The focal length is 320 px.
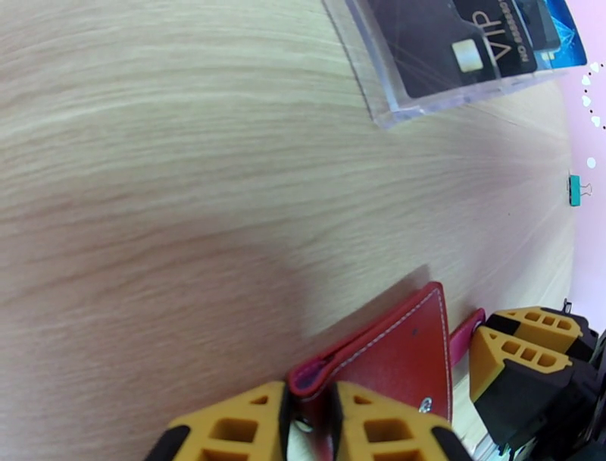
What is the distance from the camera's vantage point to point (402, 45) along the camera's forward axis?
97 mm

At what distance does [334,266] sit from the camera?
0.101 meters

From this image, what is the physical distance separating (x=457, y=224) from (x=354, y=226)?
6.9 centimetres

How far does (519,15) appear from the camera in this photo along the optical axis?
2.78 inches

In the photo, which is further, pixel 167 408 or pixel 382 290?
pixel 382 290

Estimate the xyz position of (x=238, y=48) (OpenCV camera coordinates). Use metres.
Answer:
(-0.019, -0.053, 0.077)

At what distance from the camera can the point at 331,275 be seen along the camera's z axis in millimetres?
101

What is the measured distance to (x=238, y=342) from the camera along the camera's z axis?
85 mm

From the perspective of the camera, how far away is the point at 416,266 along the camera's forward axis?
12.6cm

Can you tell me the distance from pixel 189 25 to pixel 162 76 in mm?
18

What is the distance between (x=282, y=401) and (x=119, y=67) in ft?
0.317

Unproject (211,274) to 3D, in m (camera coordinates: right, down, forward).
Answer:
(-0.024, 0.010, 0.079)

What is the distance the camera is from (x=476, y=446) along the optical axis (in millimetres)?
225

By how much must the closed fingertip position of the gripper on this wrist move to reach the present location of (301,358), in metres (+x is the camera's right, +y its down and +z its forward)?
(-0.004, -0.009, 0.007)

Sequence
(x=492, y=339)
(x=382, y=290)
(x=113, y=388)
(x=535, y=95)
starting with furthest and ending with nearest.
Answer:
(x=535, y=95)
(x=492, y=339)
(x=382, y=290)
(x=113, y=388)

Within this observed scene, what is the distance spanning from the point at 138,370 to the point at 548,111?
0.460 m

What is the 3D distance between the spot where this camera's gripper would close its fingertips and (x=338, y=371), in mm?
10

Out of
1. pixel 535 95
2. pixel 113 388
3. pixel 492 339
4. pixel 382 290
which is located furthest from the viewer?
pixel 535 95

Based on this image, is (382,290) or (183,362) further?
(382,290)

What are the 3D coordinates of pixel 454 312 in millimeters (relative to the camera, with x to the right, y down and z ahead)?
(77, 39, 149)

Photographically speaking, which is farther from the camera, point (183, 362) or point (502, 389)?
point (502, 389)

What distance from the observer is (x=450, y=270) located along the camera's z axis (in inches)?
5.58

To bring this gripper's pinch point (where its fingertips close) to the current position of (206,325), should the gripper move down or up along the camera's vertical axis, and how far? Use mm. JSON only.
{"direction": "up", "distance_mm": 25}

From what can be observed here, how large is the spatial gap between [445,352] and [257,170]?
111 millimetres

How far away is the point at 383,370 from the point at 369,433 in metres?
0.036

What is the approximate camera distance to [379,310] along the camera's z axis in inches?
4.53

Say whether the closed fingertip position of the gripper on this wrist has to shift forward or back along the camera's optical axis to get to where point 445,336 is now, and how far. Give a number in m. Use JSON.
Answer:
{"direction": "forward", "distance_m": 0.035}
